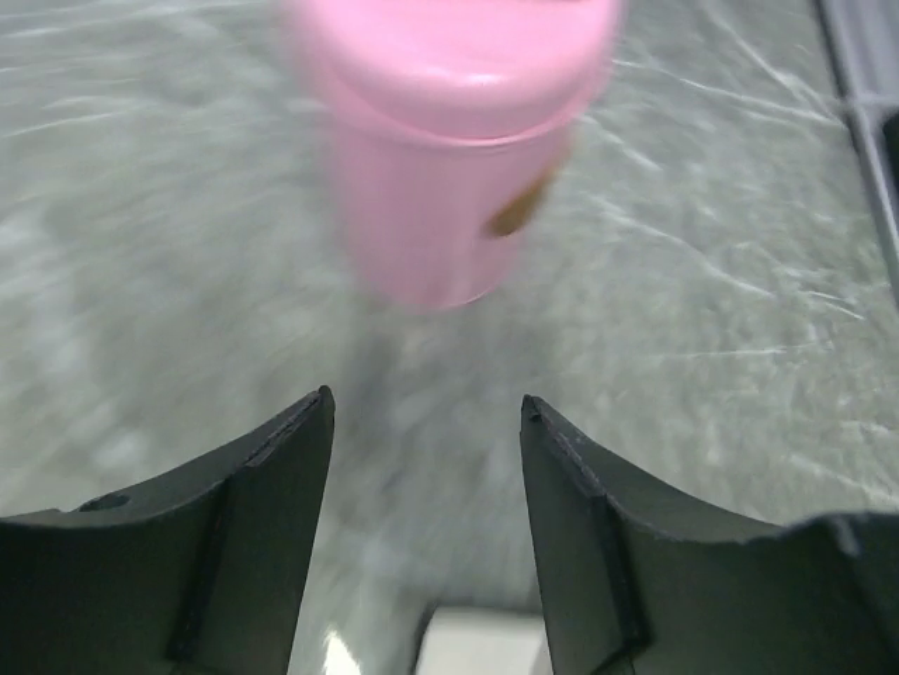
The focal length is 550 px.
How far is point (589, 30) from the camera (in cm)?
16.2
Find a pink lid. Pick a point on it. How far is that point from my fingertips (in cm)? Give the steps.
Where the fingertips would meet: at (425, 406), depth ≈ 14.9 cm
Pink lid: at (464, 69), depth ≈ 15.1 cm
Ahead = object depth − fingertip depth = 15.1 − 14.9 = 0.2 cm
Right of the fingertips ≈ 1.0 cm
Down from the fingertips ≈ -9.3 cm
Total distance = √(ahead² + right² + down²) = √(0.2² + 1.0² + (-9.3)²) = 9.4 cm
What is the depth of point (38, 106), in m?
0.323
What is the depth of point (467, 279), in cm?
27.6
